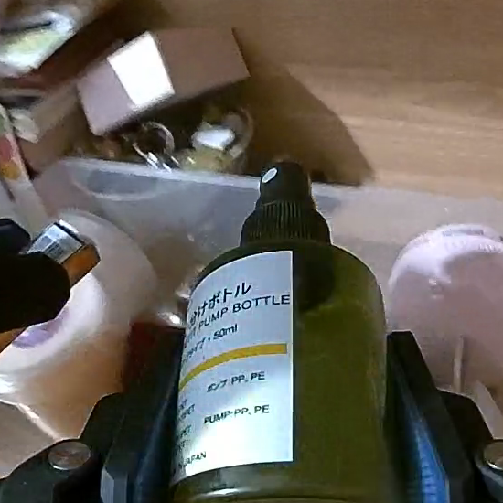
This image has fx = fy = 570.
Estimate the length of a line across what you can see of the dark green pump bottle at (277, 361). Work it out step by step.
Actual size ≈ 3.5 cm
Edge pixels: (181, 371), (385, 350)
Apparent size = sqrt((385 - 181)^2 + (371 - 350)^2) = 205 px
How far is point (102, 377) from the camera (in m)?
0.211
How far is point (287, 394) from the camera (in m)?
0.082
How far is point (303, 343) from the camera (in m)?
0.089
